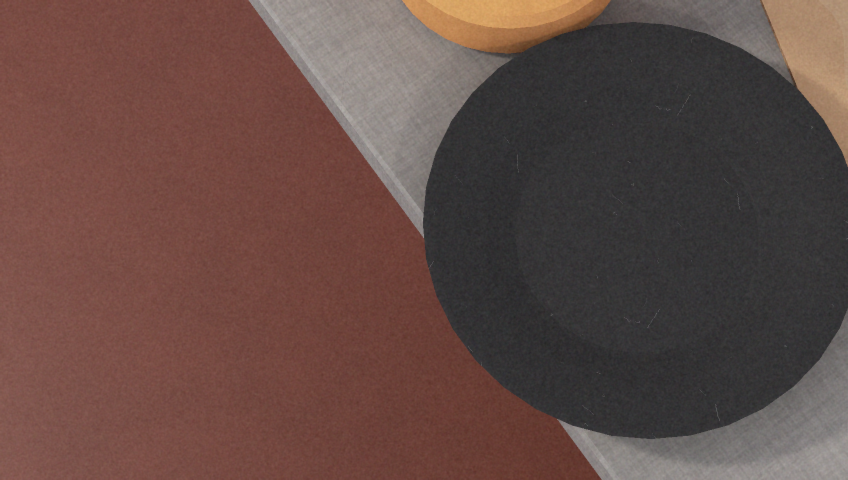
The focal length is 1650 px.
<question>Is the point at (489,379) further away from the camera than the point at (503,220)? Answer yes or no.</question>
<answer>Yes.</answer>
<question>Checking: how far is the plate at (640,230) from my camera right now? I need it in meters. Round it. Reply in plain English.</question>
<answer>It's roughly 0.73 metres from the lens.</answer>
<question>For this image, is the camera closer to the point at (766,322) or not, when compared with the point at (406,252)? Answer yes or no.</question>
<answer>Yes.</answer>
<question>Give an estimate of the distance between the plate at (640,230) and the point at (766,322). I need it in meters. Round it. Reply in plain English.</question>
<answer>Estimated: 0.07 metres.</answer>
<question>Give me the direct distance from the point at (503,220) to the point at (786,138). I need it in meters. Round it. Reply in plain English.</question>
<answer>Around 0.13 metres.</answer>
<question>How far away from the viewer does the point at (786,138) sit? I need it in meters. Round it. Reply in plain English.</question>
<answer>The point at (786,138) sits about 0.73 metres away.</answer>
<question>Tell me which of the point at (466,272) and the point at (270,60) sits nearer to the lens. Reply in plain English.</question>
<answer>Closer: the point at (466,272)</answer>
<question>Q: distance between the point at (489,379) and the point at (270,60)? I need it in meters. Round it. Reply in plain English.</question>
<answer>0.39 metres</answer>
